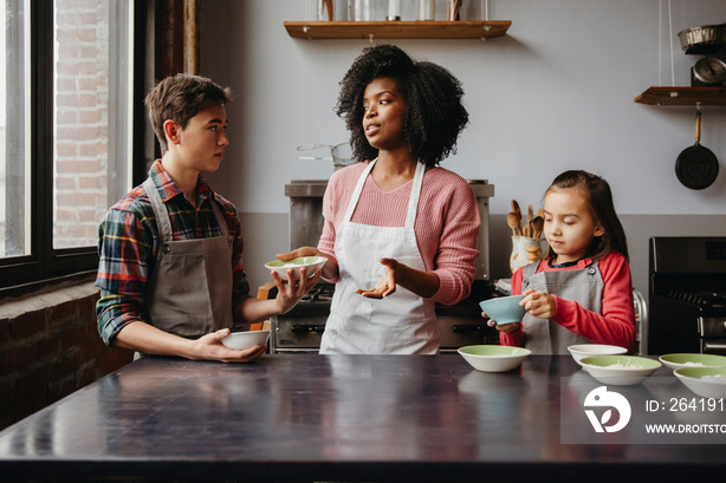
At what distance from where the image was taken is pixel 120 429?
3.21 feet

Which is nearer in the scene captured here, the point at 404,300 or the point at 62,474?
the point at 62,474

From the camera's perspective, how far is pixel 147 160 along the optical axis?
9.56ft

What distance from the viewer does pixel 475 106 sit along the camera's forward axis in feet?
10.8

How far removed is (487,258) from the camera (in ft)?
9.84

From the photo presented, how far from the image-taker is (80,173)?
241 centimetres

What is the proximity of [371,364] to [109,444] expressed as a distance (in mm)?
658

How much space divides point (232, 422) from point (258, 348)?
397 millimetres

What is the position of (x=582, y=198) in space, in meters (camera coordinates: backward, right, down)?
(-1.79, 0.64, -0.12)

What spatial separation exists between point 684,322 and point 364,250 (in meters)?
1.69

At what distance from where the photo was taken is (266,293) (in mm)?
1962

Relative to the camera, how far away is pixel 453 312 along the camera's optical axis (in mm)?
2553

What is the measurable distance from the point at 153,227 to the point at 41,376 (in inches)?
24.8

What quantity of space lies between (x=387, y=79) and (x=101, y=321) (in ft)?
3.35

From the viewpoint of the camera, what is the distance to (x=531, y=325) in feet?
5.81

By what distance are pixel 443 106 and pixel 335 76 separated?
5.19 ft

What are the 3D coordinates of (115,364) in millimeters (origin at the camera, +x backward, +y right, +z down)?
(-2330, -920, 457)

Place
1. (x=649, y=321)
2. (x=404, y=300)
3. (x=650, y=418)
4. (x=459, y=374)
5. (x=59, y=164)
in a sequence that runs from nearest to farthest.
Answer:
(x=650, y=418)
(x=459, y=374)
(x=404, y=300)
(x=59, y=164)
(x=649, y=321)

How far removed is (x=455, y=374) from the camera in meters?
1.33

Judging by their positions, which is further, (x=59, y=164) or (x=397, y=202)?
(x=59, y=164)

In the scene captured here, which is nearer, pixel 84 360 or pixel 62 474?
pixel 62 474

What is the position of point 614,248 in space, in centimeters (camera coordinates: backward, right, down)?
(-181, 74, 2)

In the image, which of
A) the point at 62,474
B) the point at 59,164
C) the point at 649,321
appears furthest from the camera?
the point at 649,321
